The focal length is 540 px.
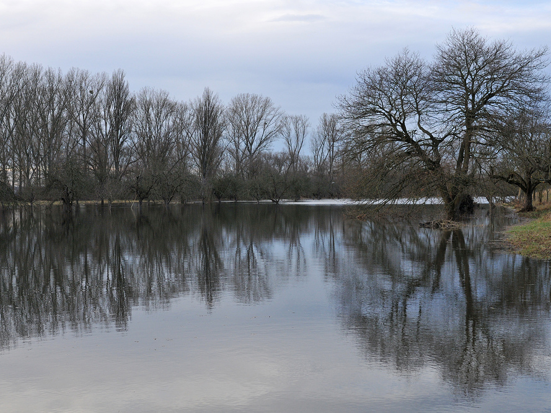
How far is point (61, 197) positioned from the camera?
45.1 metres

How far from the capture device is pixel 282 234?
75.0 ft

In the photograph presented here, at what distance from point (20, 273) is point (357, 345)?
9350 mm

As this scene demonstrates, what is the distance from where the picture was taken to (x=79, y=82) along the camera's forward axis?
6109 cm

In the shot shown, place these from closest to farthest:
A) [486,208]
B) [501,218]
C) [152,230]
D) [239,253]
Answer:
1. [239,253]
2. [152,230]
3. [501,218]
4. [486,208]

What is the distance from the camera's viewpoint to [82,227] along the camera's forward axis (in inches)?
1078

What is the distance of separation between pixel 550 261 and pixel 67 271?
39.0 ft

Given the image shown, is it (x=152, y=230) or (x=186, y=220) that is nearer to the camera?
(x=152, y=230)

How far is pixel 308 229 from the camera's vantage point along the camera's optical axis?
25829mm

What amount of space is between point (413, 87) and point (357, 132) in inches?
138

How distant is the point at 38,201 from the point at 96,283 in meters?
49.9

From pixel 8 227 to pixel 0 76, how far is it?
27.7 metres

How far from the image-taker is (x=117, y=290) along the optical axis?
10.7m

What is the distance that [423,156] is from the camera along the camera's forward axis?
26.1 metres

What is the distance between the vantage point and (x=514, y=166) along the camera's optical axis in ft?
90.9

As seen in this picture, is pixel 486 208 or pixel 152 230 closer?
pixel 152 230

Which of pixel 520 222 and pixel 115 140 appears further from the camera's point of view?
pixel 115 140

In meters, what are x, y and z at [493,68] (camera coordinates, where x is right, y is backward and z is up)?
(10.65, -26.27, 6.75)

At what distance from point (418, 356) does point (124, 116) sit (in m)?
62.5

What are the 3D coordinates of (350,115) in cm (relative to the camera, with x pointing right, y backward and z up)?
(383, -2753, 465)

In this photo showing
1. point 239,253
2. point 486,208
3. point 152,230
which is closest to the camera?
point 239,253

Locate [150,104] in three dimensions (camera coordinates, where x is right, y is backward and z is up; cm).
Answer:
(-1648, -7129, 1346)

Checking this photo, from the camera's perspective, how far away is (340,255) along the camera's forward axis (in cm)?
1597
